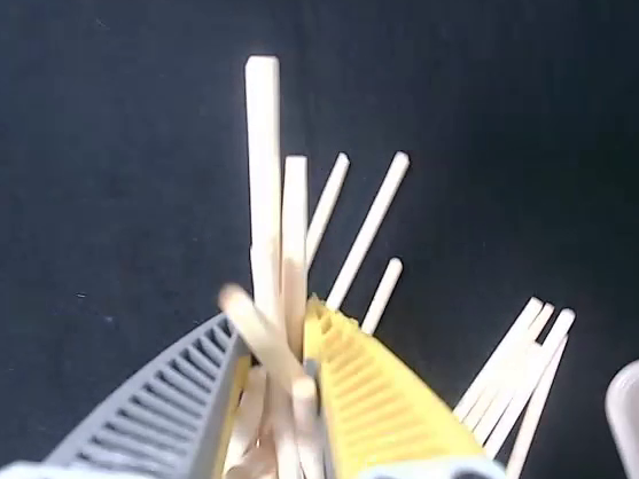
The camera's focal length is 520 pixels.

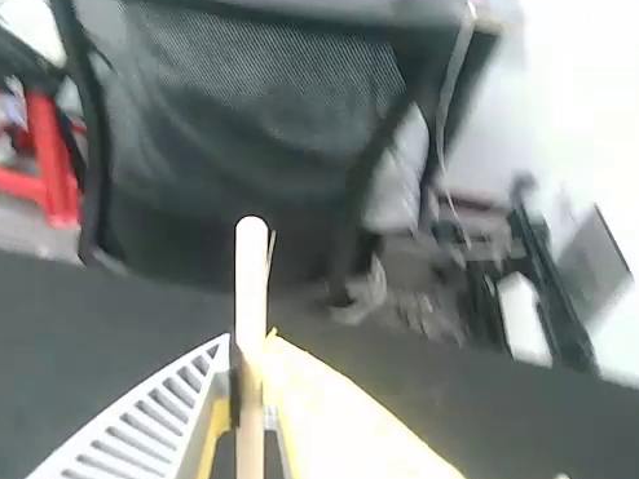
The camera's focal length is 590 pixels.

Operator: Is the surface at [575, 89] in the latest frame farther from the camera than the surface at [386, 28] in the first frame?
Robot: Yes
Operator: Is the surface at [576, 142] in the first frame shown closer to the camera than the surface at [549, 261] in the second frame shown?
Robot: Yes
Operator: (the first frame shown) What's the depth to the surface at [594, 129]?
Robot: Approximately 22.1 cm
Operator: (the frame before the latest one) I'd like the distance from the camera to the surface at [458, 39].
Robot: Approximately 23.1 cm
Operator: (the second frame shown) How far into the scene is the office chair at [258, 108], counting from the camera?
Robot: Approximately 68.8 cm
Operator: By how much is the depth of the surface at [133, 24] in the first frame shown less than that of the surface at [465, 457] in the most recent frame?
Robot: 24.3 cm
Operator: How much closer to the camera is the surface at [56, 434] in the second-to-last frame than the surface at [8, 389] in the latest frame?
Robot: 19.0 cm
